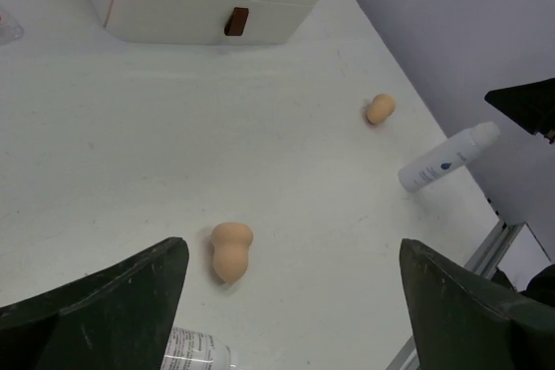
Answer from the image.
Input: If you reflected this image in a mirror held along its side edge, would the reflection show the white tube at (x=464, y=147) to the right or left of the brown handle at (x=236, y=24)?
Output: Left
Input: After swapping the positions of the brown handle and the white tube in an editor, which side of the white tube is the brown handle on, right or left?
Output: Right
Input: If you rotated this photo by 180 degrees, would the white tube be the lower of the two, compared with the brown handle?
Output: No
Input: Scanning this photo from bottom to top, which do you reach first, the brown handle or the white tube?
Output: The white tube
